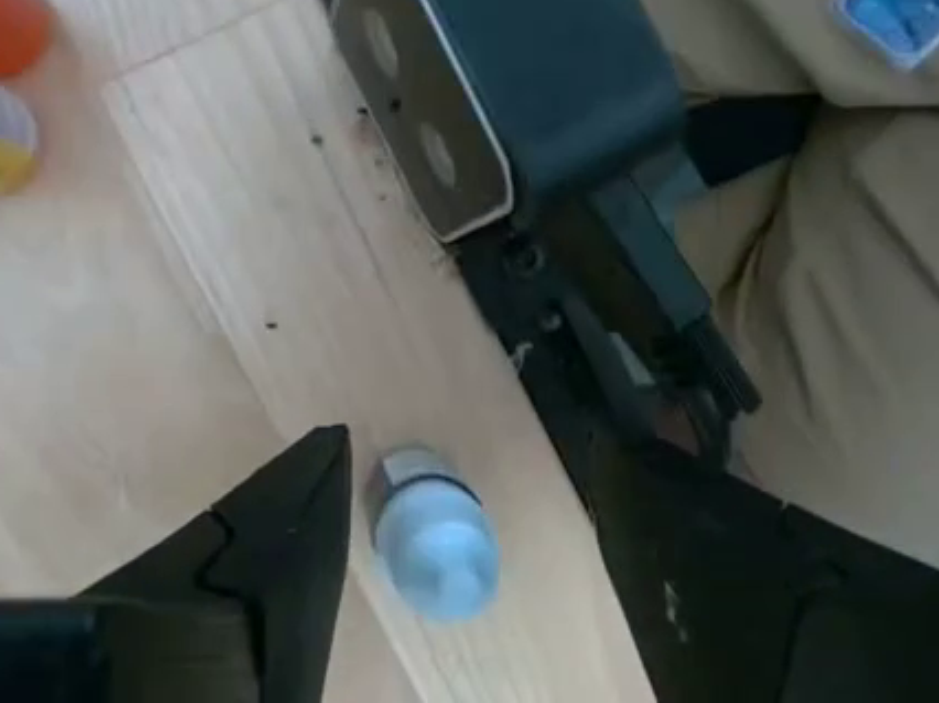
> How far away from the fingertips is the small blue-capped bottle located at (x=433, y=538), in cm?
approximately 2.2 centimetres
